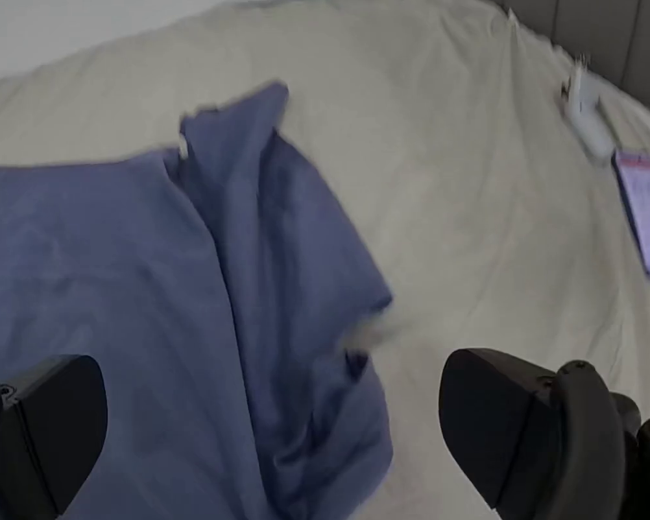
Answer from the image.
- the surface at <157, 317> camera range: 10.5 inches.
- the surface at <330, 255> ↔ the surface at <89, 240> distance: 9.4 inches.
- the surface at <567, 331> camera depth: 9.8 inches.
